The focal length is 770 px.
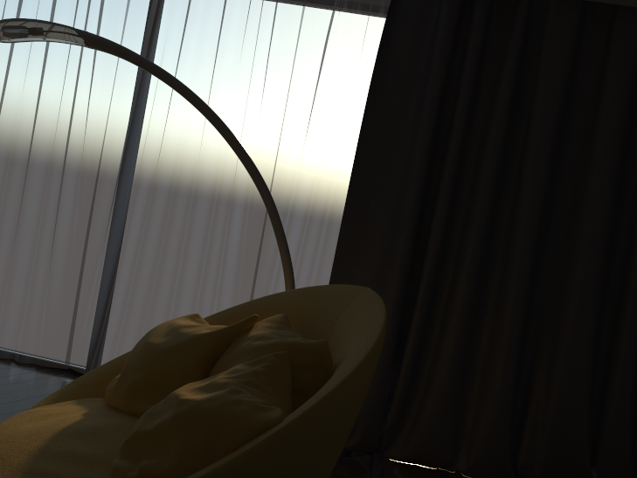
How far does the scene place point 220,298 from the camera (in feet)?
15.2

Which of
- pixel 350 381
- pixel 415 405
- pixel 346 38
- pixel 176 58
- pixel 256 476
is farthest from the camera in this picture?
pixel 176 58

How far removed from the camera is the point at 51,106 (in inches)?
199

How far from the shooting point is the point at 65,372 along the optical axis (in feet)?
16.4

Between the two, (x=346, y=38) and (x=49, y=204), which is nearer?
(x=346, y=38)

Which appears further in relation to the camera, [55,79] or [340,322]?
[55,79]

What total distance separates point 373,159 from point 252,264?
3.40ft

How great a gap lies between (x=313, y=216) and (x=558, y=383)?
1691 mm

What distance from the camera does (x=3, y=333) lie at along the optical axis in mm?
5055

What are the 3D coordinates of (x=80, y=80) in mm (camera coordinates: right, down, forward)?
(-1412, -949, 4946)

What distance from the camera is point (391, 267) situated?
3.98 m

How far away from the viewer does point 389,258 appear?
13.1ft

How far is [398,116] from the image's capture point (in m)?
4.08

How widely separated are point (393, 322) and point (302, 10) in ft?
6.34

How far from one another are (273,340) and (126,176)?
2.68 m

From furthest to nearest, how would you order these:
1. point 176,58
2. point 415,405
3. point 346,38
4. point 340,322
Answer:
point 176,58, point 346,38, point 415,405, point 340,322

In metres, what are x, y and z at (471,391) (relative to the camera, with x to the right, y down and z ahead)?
(0.81, 0.81, 4.00)

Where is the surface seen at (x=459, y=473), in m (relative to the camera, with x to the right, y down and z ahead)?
(0.76, 1.27, 4.07)

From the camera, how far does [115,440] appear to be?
236 centimetres

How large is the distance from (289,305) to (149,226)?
2.02m

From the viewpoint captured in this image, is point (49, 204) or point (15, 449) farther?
point (49, 204)

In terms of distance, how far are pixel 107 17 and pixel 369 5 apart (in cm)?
162

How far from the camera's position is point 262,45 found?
15.2 feet
